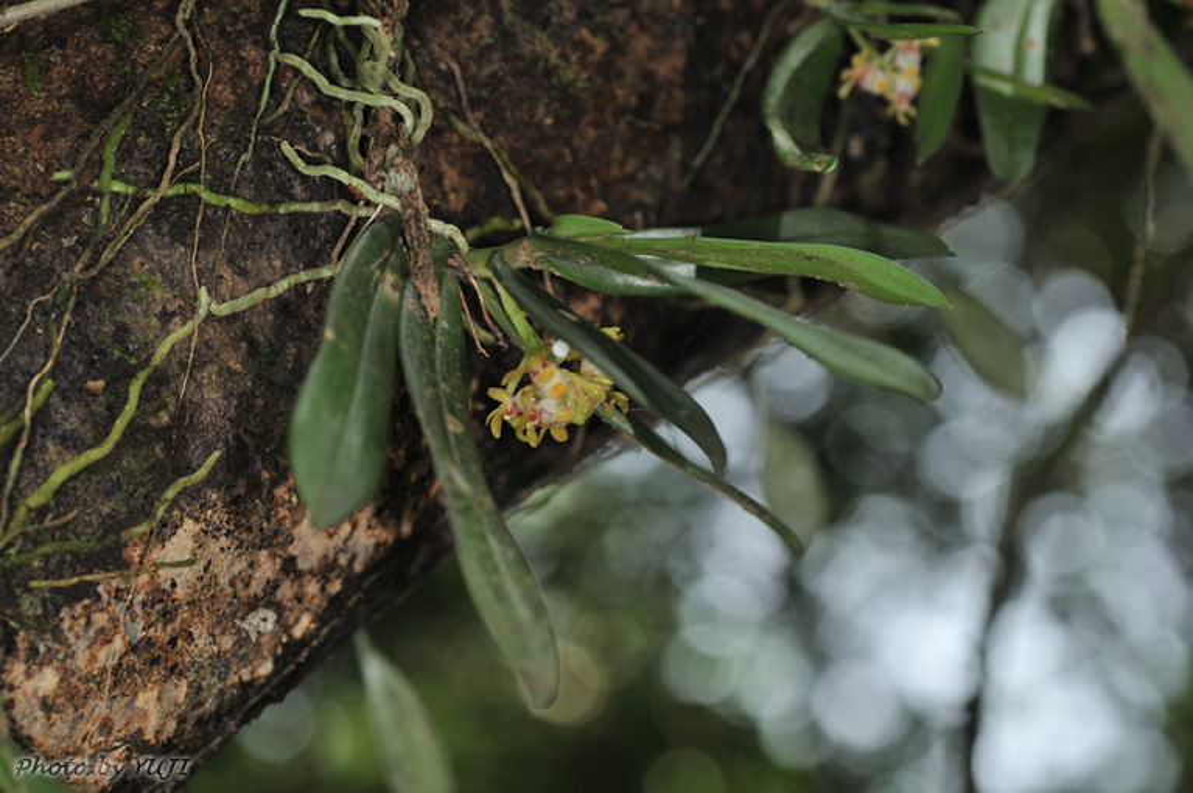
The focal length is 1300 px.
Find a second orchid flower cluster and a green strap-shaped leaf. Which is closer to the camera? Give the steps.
Second orchid flower cluster: at (888, 75), depth ~ 41.3 cm
Green strap-shaped leaf: at (472, 495), depth ~ 26.4 cm
Depths: 26.4 < 41.3
Answer: green strap-shaped leaf
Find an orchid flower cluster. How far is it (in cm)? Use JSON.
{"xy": [552, 394], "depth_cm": 31.1}
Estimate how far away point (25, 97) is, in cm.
29.6
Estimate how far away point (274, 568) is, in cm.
31.6
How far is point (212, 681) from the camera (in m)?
0.311
